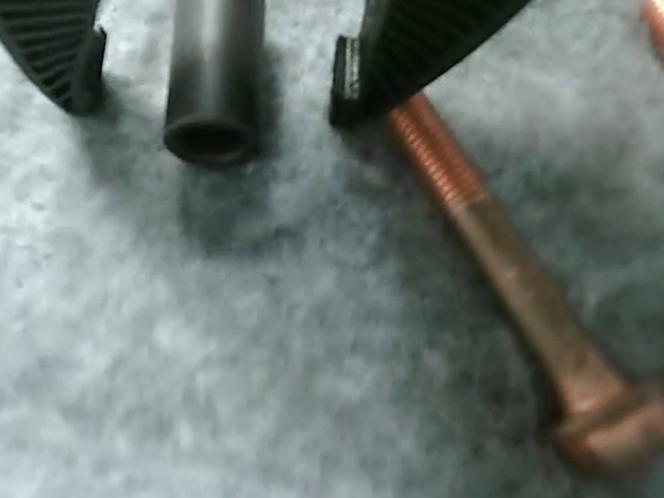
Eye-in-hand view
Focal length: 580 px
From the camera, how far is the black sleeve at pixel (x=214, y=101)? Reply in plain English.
Somewhere near 10.6 cm.
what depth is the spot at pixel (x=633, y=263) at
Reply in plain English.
It's roughly 11.6 cm from the lens.
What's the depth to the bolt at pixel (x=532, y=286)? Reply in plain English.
Roughly 10.6 cm from the viewpoint.
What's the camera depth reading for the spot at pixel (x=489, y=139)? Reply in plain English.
I'd estimate 12.4 cm.
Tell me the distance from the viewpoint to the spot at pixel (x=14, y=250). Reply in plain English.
It's 10.9 cm away.
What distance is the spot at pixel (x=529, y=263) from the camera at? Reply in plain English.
About 10.8 cm from the camera.
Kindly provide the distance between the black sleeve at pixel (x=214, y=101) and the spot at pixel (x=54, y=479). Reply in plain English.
Close to 7.1 cm.
